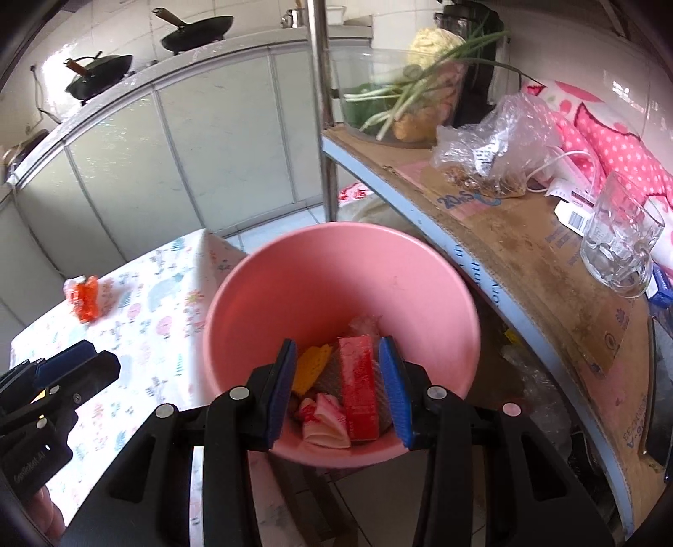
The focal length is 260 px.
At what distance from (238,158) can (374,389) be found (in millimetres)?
873

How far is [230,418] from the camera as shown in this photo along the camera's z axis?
6.4cm

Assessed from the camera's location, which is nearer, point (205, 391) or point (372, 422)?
point (205, 391)

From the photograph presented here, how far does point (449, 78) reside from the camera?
260 millimetres

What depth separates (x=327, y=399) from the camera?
294 millimetres

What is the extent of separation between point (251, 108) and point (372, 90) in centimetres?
61.1

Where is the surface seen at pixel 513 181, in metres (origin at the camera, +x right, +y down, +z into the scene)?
(0.193, -0.106, 0.222)

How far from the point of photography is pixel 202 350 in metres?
0.187

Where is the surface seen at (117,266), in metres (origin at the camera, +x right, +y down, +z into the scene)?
(-0.958, -0.049, 0.831)

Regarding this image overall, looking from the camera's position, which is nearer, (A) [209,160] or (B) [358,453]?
(B) [358,453]

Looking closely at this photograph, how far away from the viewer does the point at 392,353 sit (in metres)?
0.103

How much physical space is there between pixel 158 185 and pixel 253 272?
0.814 meters

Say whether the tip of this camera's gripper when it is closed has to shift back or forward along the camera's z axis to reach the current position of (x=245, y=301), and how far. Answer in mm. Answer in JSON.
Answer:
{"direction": "forward", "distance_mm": 112}

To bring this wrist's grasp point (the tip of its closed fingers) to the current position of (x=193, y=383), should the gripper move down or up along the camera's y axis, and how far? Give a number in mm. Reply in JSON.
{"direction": "down", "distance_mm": 45}

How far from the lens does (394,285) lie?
0.297 metres

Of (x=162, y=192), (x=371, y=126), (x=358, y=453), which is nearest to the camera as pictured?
(x=358, y=453)

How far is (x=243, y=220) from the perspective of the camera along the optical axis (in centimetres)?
101.7

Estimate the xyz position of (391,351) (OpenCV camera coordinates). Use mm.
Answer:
(23, 31, 105)

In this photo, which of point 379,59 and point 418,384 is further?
point 379,59

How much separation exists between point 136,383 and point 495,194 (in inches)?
16.20

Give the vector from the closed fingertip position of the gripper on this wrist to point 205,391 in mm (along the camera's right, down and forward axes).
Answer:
(-100, 49, 33)

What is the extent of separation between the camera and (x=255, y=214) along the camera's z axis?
40.35 inches

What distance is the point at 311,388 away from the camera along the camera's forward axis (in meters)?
0.309

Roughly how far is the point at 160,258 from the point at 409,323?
0.315 m

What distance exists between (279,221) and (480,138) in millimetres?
984

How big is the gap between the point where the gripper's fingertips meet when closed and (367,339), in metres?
0.197

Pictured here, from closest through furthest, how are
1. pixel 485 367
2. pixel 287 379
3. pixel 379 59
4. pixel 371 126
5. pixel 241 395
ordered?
pixel 241 395 → pixel 287 379 → pixel 379 59 → pixel 371 126 → pixel 485 367
